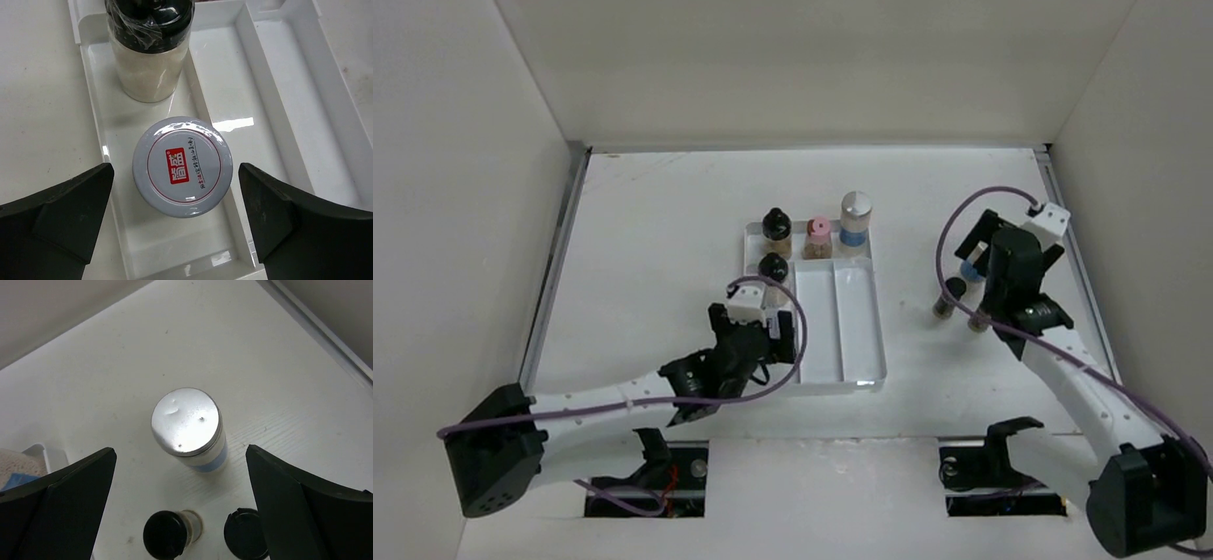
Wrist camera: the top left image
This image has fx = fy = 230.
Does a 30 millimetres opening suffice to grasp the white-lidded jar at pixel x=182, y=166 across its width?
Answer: no
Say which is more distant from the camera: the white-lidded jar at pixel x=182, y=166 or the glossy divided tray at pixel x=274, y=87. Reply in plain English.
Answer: The glossy divided tray is farther.
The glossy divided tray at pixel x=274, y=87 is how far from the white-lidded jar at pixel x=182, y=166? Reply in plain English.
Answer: Estimated: 161 millimetres.
